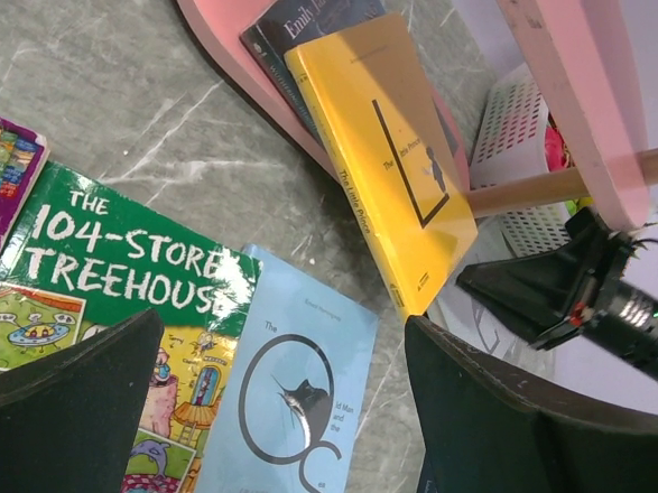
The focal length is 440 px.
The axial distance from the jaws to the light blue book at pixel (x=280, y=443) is 0.021m.
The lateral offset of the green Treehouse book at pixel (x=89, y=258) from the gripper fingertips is 0.099m to the left.
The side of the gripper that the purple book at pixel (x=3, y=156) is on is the left.
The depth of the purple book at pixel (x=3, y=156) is 0.186m.
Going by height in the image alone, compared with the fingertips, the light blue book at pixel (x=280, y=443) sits lower.
